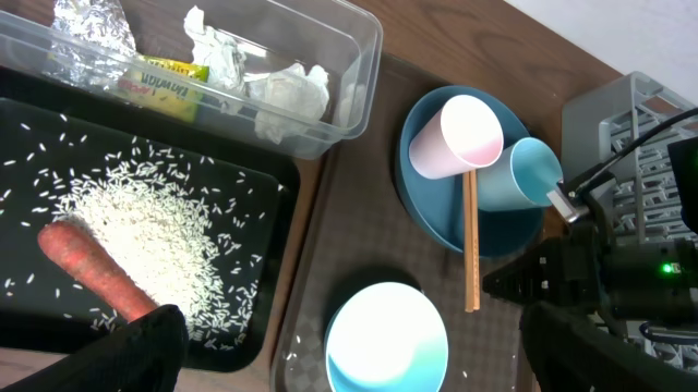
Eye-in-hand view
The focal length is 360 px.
Q1. How far across, left or right, is the brown tray near (369,246) from the jaws? Measure in inches. Answer in JSON. Use signs: + is left.
A1. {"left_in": -0.7}

Q2. From the TCP, which is closer: the chopstick near (471,244) or the black tray near (35,98)? Answer in JSON.
A2. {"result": "chopstick"}

Q3. Check whether the pink cup near (456,146) sits less than 4.6 inches away from the jaw tips. Answer in JSON.
A3. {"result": false}

